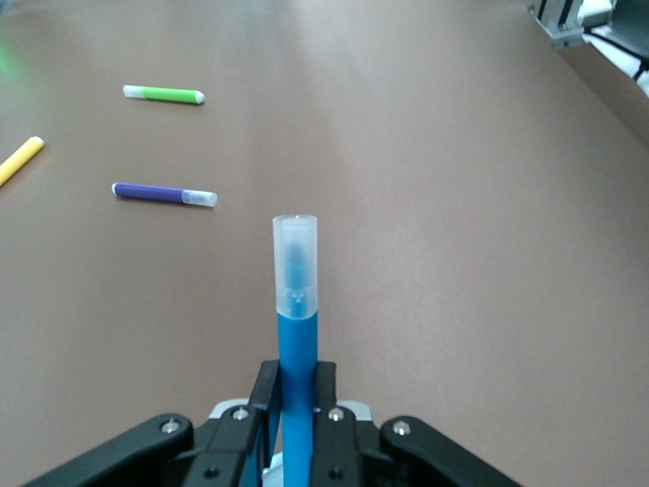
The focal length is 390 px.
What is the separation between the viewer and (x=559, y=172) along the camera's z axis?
0.377 m

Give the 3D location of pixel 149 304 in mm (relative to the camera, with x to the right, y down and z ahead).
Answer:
(-167, 56, 369)

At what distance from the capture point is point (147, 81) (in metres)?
0.566

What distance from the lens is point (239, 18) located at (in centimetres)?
62.5

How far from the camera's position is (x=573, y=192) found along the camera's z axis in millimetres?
364

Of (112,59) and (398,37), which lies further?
(112,59)

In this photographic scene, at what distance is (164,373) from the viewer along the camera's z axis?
330 millimetres

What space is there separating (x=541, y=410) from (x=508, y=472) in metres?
0.048

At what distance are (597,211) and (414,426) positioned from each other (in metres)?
0.333

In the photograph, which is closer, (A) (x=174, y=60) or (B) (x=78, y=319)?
(B) (x=78, y=319)

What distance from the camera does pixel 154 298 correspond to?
1.218 feet

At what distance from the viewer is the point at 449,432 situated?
0.900 ft

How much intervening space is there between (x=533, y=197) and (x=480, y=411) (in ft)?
0.672

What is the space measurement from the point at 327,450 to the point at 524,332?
25.6 centimetres

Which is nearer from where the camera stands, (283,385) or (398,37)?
(283,385)

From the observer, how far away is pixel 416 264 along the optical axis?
348 millimetres

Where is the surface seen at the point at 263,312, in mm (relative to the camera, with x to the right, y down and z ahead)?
(-56, 60, 346)

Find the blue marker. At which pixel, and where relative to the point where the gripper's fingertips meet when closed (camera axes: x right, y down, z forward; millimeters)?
(298, 340), offset (1, -26, -27)
